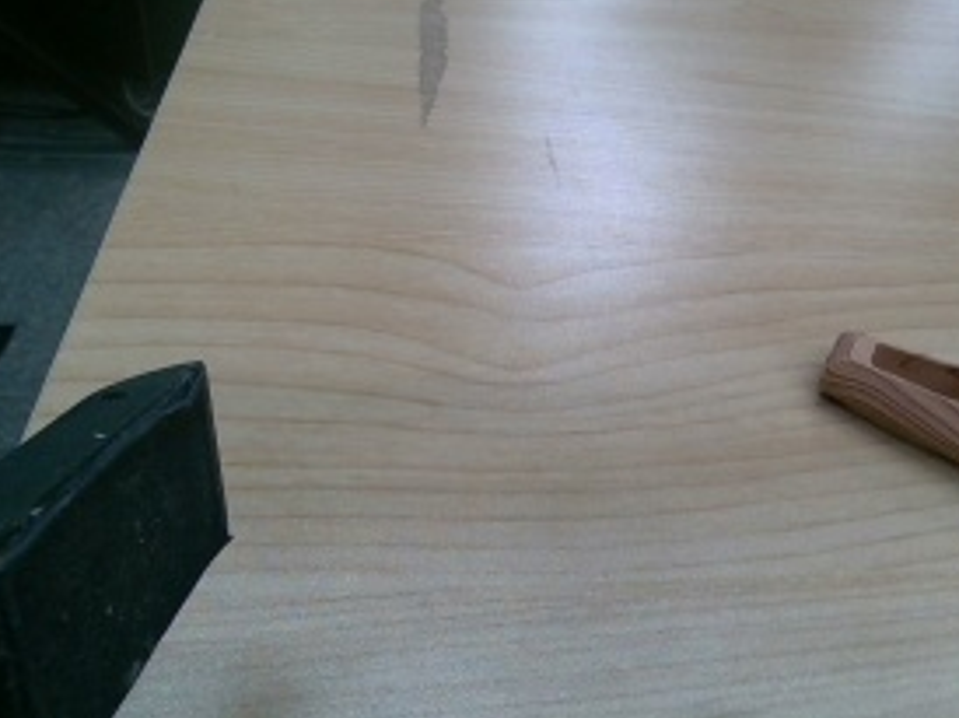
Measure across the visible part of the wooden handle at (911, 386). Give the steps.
Actual span ≈ 1.7 cm
Opposite edges: (896, 435), (922, 355)
Span in pixels = √((922 - 896)² + (435 - 355)²) = 84 px
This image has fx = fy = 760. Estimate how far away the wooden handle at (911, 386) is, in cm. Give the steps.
Depth = focal length × actual span / span in pixels = 760 × 1.7 / 84 = 15.4 cm
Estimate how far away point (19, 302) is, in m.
1.06
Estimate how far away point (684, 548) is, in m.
0.13
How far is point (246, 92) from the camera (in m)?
0.21
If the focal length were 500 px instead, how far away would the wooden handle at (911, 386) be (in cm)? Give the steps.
Depth = focal length × actual span / span in pixels = 500 × 1.7 / 84 = 10.1 cm
